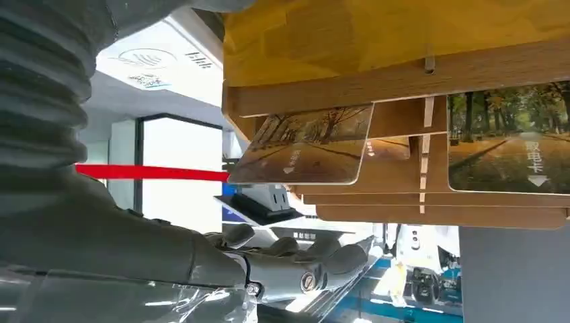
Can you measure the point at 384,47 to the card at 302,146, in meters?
0.057 meters.
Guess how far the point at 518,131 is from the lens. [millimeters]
109 millimeters.
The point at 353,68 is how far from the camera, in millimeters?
135 millimeters.
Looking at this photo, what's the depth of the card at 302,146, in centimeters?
12.3 centimeters.
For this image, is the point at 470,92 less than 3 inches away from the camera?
No.
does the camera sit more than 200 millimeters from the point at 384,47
No.
